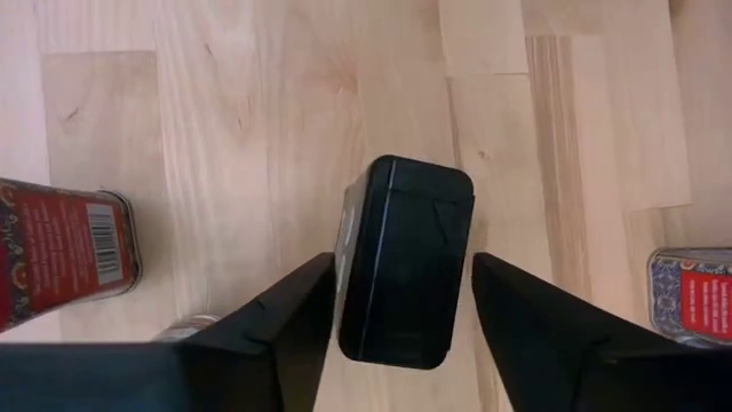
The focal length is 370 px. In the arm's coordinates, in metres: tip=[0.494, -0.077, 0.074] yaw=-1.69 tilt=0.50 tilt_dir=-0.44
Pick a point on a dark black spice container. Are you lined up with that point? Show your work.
Dark black spice container: at (407, 205)
Spot straight below the gripper: (403, 273)
Error right in the image ≈ -0.001 m
Error up in the image ≈ 0.019 m
Image right, in the arm's axes = (cos(yaw), sin(yaw)) = (cos(-1.69), sin(-1.69)) = (-0.119, -0.993)
Image up, in the arm's axes = (-sin(yaw), cos(yaw)) = (0.993, -0.119)
Move = error right × image right + error up × image up = -0.001 × (-0.119, -0.993) + 0.019 × (0.993, -0.119) = (0.019, -0.001) m
Goal = tip + move = (0.494, -0.077) + (0.019, -0.001) = (0.513, -0.078) m
Distance to move = √(0.019² + (-0.001)²) = 0.019 m
Lined up (within 0.02 m)? 0.019 < 0.02, so yes
